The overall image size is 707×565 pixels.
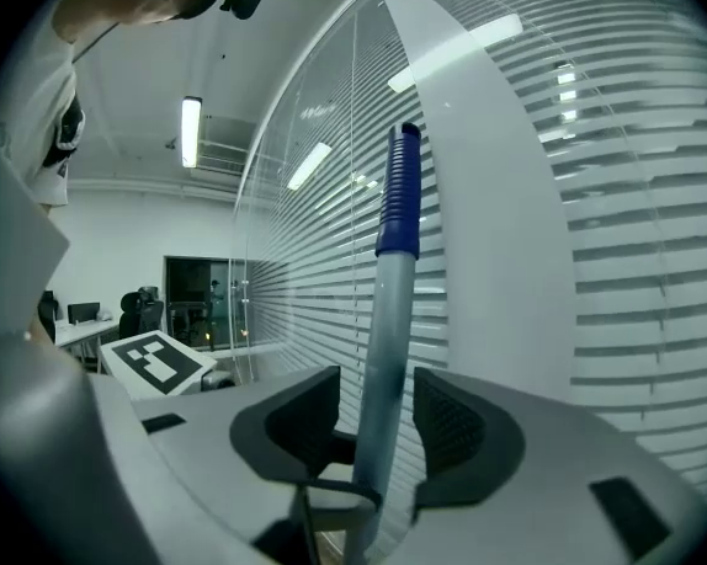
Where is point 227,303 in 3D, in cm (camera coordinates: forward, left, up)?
(366.8, 274.2, -46.7)

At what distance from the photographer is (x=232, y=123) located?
2.199 metres

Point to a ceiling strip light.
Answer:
(191, 132)

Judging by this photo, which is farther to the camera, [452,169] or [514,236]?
[452,169]

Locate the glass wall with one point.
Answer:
(456, 49)

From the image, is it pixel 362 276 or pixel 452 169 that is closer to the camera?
pixel 452 169

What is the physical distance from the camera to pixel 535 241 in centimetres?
11.5

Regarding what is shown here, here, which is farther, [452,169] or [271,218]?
[271,218]

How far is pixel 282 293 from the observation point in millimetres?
617

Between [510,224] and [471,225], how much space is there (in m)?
0.040

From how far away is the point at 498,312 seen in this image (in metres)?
0.144

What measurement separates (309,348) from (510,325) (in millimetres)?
431

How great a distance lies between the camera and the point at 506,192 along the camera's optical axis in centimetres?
13.1

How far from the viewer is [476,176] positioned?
0.501 feet

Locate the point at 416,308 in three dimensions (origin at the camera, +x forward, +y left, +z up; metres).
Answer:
(0.221, -0.078, -0.033)

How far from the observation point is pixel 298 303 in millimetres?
511

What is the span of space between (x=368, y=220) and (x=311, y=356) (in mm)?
357

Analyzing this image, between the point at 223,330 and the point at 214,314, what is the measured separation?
391 millimetres

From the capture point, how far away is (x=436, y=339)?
0.198 m
